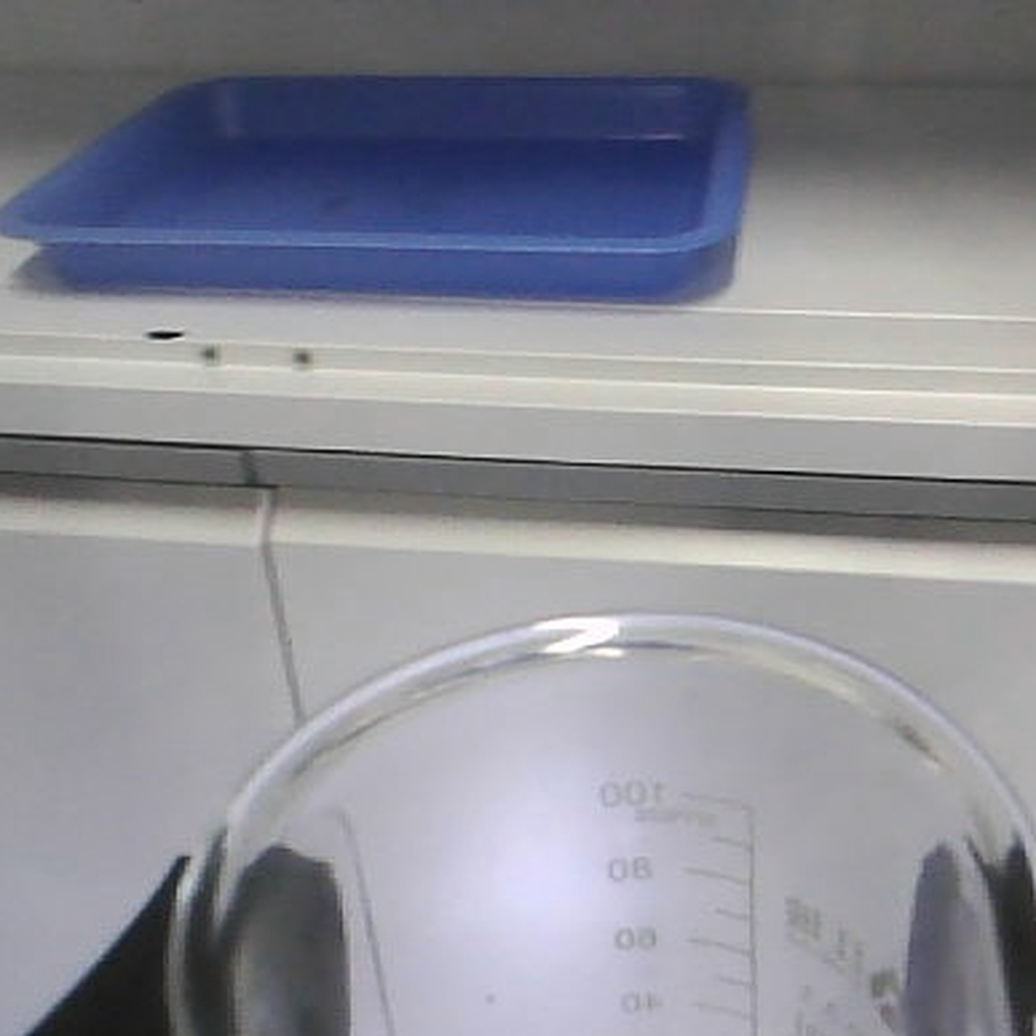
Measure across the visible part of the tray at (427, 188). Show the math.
Real size ≈ 32.9 cm
Endpoints: (28, 188), (742, 188)
Apparent size = 742 - 28 = 714 px
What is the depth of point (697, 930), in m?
0.13
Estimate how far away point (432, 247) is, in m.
0.56
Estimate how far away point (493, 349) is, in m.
0.54
